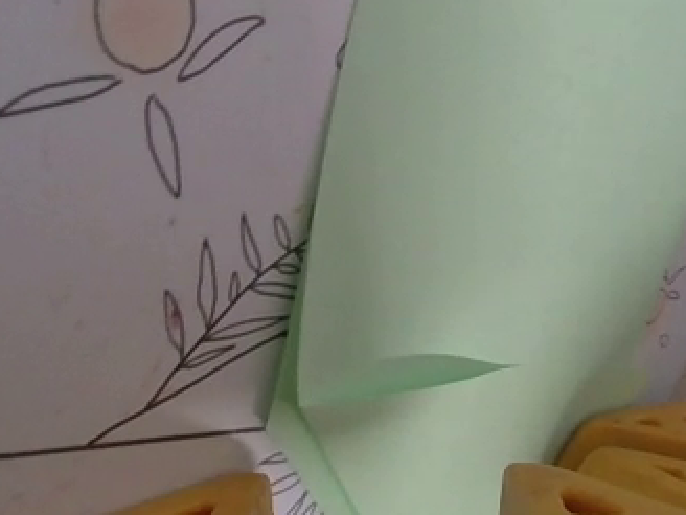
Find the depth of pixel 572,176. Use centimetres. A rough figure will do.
about 12 centimetres

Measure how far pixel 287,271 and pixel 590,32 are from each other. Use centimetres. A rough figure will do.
about 6 centimetres

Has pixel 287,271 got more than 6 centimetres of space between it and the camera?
yes

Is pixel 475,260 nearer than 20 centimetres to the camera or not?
yes

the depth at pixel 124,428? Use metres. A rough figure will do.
about 0.08 metres

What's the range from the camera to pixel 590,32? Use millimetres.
about 113 millimetres

